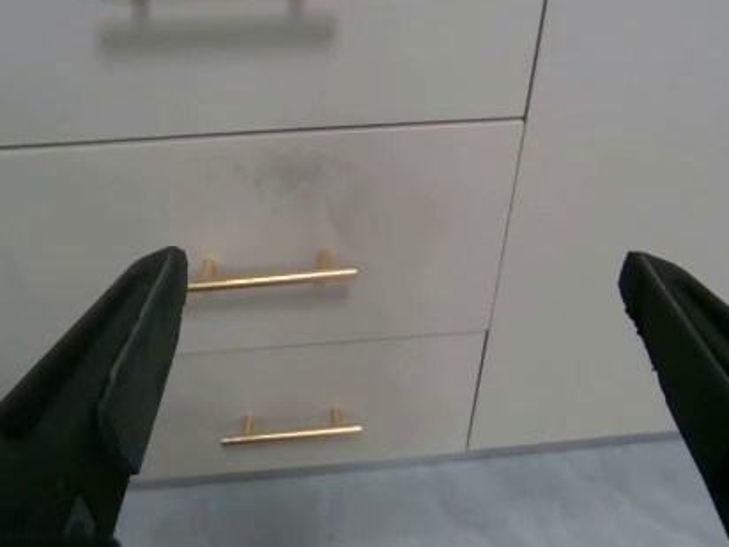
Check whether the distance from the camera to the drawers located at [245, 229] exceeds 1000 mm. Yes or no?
no
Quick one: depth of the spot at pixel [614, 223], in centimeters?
about 51.0 cm
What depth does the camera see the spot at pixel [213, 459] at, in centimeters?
about 70.7 cm
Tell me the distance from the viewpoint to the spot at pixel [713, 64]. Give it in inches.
about 16.3 in
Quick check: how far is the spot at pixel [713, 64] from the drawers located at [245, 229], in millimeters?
about 367 mm
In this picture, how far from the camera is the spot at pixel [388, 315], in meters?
about 0.555 m
